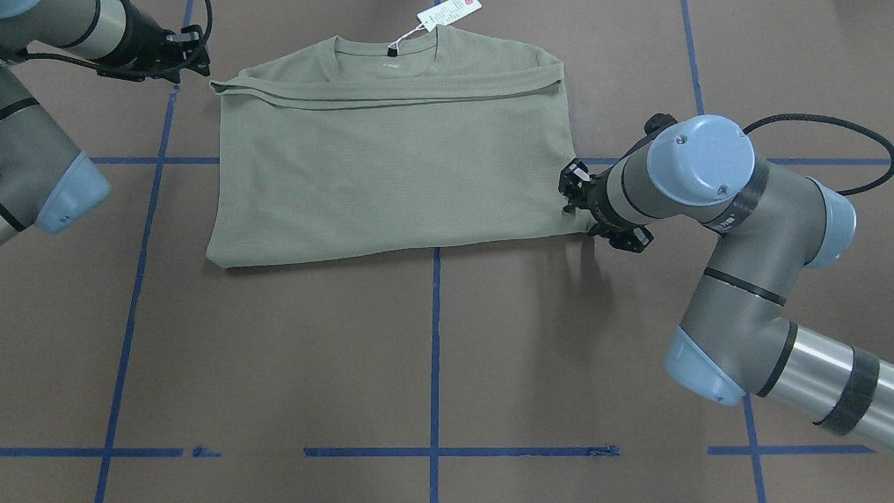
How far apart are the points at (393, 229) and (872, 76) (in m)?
0.787
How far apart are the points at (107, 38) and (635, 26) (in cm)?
75.1
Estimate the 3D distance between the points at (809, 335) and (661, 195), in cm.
17.8
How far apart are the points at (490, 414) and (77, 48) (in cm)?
60.3
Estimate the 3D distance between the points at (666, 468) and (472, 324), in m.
0.297
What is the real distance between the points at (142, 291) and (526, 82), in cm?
61.8
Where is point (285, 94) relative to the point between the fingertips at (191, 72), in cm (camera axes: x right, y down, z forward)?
9.5, 0.4, 10.8
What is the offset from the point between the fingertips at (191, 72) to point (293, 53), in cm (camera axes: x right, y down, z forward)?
9.7, -6.9, 14.7
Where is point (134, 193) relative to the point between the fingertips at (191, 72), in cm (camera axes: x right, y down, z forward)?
-10.7, 15.5, 6.1
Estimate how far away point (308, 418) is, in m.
0.768
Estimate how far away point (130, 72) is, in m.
0.678
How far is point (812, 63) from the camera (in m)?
0.971
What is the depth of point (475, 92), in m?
0.931
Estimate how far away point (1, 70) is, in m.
0.551
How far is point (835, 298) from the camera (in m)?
0.830
